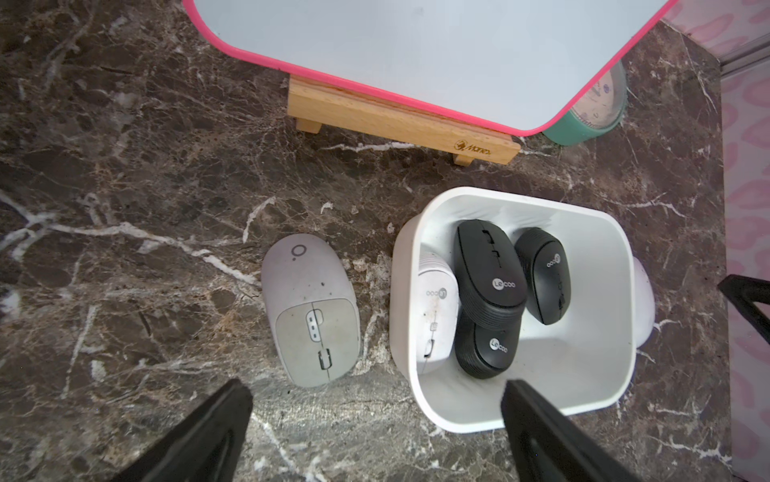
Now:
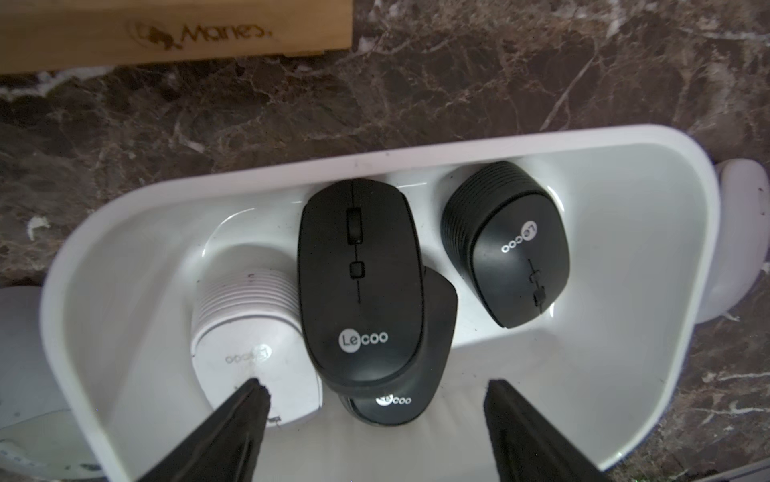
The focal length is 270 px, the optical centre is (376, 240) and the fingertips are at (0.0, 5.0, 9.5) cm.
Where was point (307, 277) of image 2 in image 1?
[469, 254]
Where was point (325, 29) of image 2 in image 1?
[504, 156]
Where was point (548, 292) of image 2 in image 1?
[564, 300]
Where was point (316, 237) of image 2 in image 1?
[471, 238]
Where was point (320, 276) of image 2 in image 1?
[478, 254]
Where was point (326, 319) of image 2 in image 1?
[484, 273]
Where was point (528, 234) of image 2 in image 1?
[557, 260]
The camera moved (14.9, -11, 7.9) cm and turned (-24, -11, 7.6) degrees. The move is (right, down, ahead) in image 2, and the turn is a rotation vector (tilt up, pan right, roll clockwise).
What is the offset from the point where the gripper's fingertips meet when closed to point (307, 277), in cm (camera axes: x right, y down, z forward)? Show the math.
Same point in image 1: (469, 254)
Lens distortion: small
With the camera's turn undone = (469, 254) rotated by (24, 11, -7.6) degrees = (537, 112)
Disparity in x = 537 - 307 = 230 px
Pixels from centre = 537 - 376 = 161 px
Depth = (focal length · move right - pixels from centre · move ahead) / disparity = (270 · 14.9 - 161 · 7.9) / 230 = (4023 - 1271.9) / 230 = 2751.1 / 230 = 12.0 cm
Right of the camera = (x - centre x) · depth / focal length = (307 - 376) · 12.0 / 270 = -3.1 cm
Down from the camera = (y - centre y) · depth / focal length = (277 - 240) · 12.0 / 270 = 1.6 cm
From the fingertips = (right, down, depth) - fingertips = (-3.1, 1.6, 12.0) - (0.0, 5.0, 9.5) = (-3.1, -3.4, 2.5) cm
Would the fingertips close on that exact spot? no
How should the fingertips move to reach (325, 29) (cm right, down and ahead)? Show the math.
Same point in image 1: (504, 156)
Lens distortion: small
With the camera's turn undone = (504, 156) rotated by (24, 11, -7.6) degrees = (603, -56)
Disparity in x = 603 - 325 = 278 px
Pixels from centre = 603 - 376 = 227 px
Depth = (focal length · move right - pixels from centre · move ahead) / disparity = (270 · 14.9 - 227 · 7.9) / 278 = (4023 - 1793.3) / 278 = 2229.7 / 278 = 8.0 cm
Right of the camera ≈ -1.5 cm
Down from the camera ≈ -5.9 cm
From the fingertips = (right, down, depth) - fingertips = (-1.5, -5.9, 8.0) - (0.0, 5.0, 9.5) = (-1.5, -10.9, -1.5) cm
Would the fingertips close on that exact spot? no
